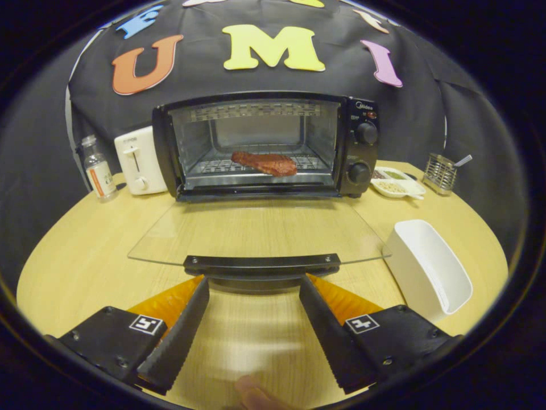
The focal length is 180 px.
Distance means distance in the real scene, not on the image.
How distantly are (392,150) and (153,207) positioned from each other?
887 millimetres

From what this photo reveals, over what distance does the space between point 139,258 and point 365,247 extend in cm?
29.5

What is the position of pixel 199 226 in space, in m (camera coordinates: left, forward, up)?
(0.105, 0.248, -0.036)

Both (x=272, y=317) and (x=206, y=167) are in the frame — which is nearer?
(x=272, y=317)

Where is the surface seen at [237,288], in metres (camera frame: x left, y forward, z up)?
(0.029, 0.142, -0.084)

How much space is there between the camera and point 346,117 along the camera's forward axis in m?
0.226

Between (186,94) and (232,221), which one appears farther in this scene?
(186,94)

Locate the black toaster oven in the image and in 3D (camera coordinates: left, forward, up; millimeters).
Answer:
(267,146), at (13, 459, 177)

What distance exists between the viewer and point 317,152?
36.0 centimetres

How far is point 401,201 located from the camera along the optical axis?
0.315 m

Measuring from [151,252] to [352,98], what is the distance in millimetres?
377

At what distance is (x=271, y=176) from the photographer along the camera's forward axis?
1.021 ft

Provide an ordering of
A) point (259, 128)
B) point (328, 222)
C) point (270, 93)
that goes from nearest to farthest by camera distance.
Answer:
point (270, 93) → point (328, 222) → point (259, 128)

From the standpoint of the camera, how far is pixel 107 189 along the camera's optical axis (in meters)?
0.312

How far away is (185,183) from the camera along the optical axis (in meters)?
0.283

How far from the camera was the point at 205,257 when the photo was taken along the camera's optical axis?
14.8cm

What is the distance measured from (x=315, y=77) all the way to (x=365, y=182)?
507mm

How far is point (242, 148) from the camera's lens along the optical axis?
0.450 meters
